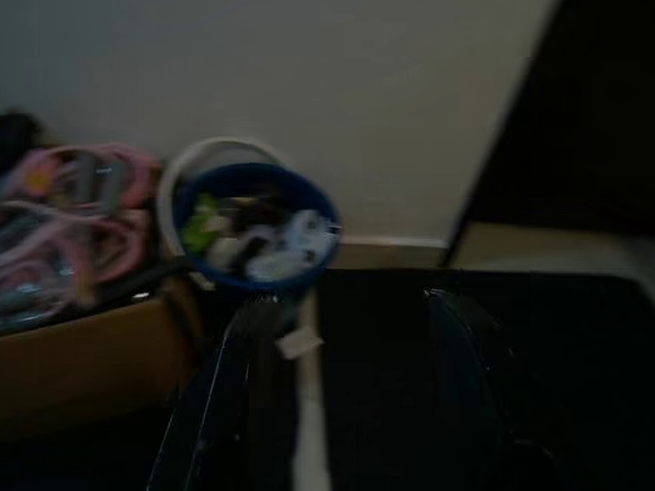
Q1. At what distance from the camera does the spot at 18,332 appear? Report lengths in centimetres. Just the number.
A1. 60.2

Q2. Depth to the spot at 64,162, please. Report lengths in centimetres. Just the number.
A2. 74.6

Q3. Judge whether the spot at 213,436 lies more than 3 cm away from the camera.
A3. Yes.

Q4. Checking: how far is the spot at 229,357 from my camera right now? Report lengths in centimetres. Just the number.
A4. 7.9

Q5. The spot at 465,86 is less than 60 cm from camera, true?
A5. No.

